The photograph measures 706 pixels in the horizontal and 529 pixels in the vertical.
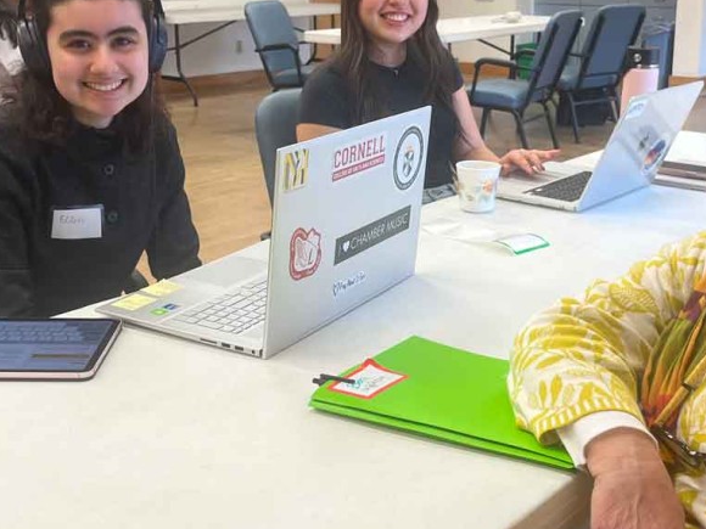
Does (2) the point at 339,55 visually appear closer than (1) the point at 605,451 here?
No

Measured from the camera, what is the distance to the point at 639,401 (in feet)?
3.58

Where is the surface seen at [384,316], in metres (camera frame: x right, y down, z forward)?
(0.04, 0.07, 1.38)

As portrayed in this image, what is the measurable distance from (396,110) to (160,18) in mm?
788

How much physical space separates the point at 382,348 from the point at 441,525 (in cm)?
42

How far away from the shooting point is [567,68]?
6309 millimetres

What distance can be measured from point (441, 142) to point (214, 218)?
2.13 m

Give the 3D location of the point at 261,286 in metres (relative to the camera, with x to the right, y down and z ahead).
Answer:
(-0.14, 0.03, 1.49)

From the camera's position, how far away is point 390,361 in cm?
118

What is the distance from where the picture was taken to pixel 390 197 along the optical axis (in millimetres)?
1391

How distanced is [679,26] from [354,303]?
770 cm

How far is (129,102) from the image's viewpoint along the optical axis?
1.72 m

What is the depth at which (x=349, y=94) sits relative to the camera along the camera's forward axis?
7.75 ft

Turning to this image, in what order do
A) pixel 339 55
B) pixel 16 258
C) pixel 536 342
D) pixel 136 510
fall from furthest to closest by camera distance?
1. pixel 339 55
2. pixel 16 258
3. pixel 536 342
4. pixel 136 510

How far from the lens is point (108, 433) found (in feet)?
3.43

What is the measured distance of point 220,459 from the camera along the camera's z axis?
0.99 metres

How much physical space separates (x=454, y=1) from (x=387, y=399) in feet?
29.8

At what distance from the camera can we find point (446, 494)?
0.92 m

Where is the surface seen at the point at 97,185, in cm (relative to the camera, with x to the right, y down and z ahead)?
(-44, -14, 171)

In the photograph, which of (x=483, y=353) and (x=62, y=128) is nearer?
(x=483, y=353)

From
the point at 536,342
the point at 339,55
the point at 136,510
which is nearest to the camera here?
the point at 136,510

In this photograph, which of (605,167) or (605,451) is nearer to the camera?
(605,451)

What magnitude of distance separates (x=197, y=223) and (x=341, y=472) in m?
3.48
